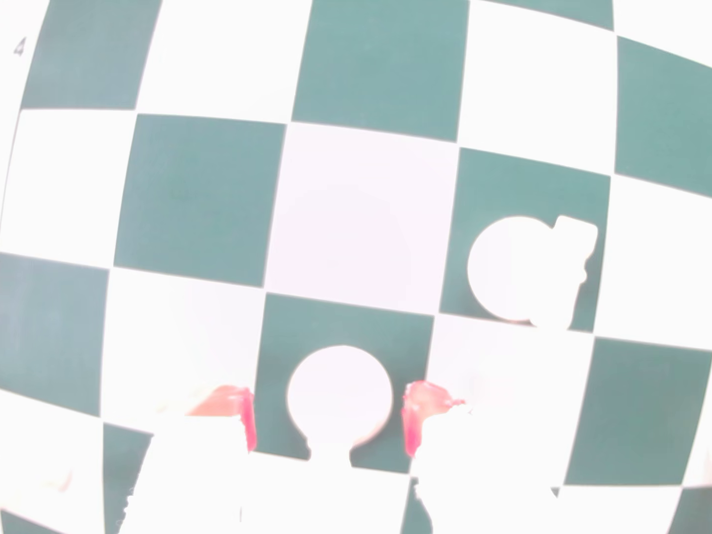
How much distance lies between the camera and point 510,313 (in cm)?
12.1

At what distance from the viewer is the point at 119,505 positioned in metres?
0.133

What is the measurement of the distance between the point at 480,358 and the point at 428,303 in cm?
1.7

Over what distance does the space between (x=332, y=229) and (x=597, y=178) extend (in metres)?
0.061

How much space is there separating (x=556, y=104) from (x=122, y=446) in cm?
13.0

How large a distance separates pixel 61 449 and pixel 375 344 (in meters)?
0.084

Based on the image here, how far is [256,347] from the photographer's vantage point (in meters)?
0.131

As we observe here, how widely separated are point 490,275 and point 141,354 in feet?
0.259

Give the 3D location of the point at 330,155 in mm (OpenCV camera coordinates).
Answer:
(-6, -24, 130)

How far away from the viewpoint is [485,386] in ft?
0.424

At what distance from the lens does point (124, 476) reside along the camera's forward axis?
0.132 metres

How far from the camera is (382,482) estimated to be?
0.130 metres

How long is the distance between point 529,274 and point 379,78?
0.053 metres

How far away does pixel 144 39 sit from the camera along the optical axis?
13.0 centimetres

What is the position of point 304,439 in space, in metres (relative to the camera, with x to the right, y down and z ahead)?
(-0.011, 0.038, 0.131)

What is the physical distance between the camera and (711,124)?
126 mm

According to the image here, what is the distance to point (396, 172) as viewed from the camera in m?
0.129

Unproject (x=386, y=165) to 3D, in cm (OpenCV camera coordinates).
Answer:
(0.7, -2.2, 12.9)
